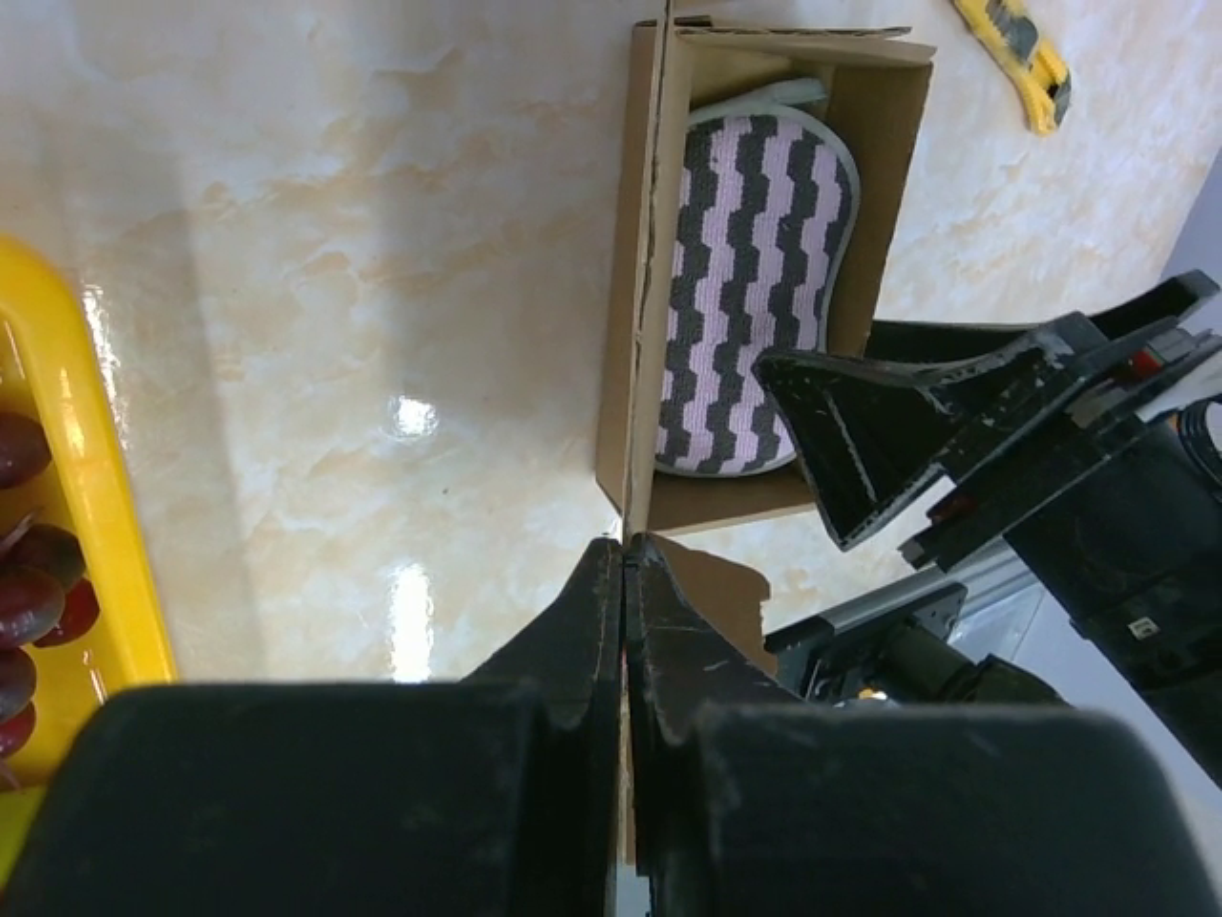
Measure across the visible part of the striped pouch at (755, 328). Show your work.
Physical span ~ 15.6 cm
Endpoints: (741, 474), (781, 83)
Span in pixels = sqrt((781 - 741)**2 + (474 - 83)**2) = 393 px
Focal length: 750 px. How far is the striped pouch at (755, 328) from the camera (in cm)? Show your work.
Distance from the camera = focal length * physical span / span in pixels = 750 * 15.6 / 393 = 29.8 cm
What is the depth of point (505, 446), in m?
0.303
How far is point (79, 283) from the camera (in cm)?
19.7
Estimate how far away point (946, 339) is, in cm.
28.2
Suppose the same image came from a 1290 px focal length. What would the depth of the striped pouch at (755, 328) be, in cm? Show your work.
Distance from the camera = focal length * physical span / span in pixels = 1290 * 15.6 / 393 = 51.2 cm
